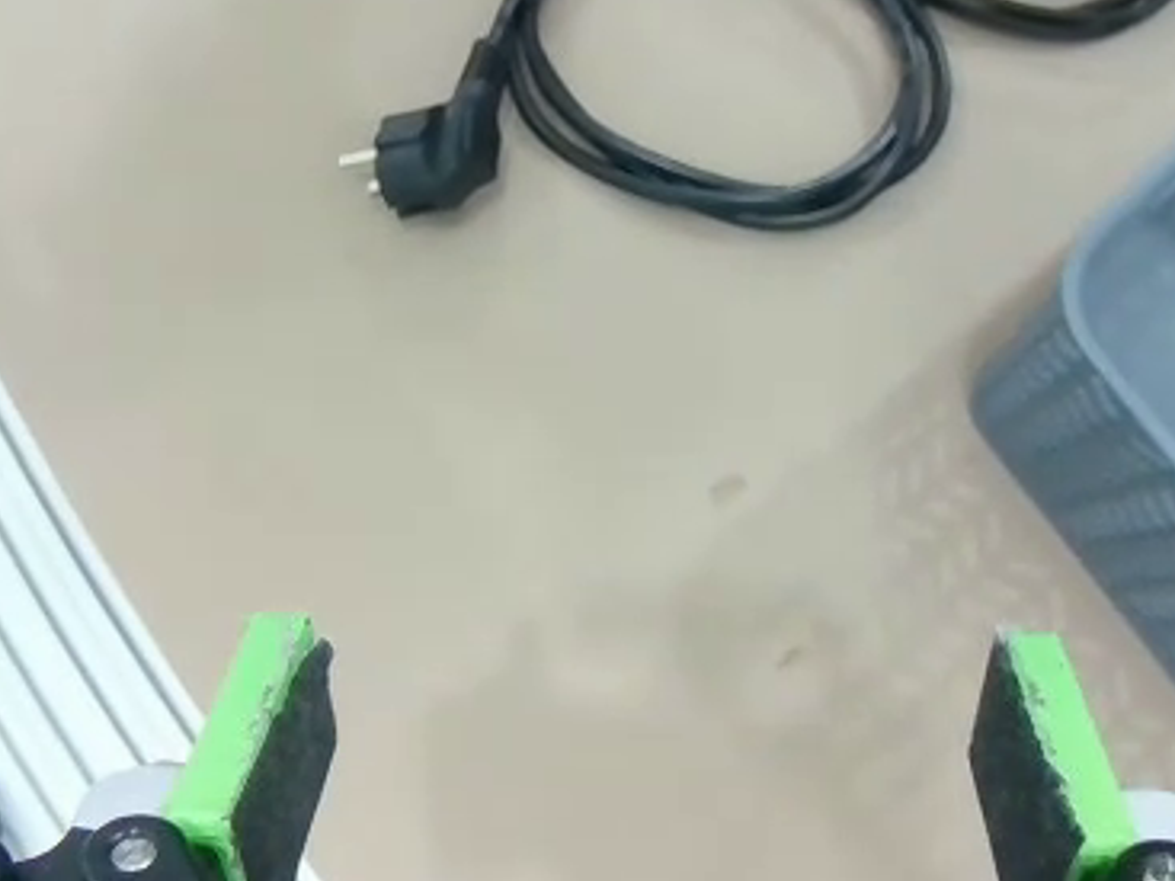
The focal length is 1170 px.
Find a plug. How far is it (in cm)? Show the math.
Location: (433, 158)
Endpoints: (368, 190), (499, 122)
Size in the image = √((499 - 368)² + (190 - 122)²) = 148 px
Actual size ≈ 5.0 cm
Depth = focal length · actual size / size in the image = 1170 · 5.0 / 148 = 39.5 cm
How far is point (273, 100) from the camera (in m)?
0.421
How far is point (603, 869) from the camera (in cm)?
35.2
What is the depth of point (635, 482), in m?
0.384
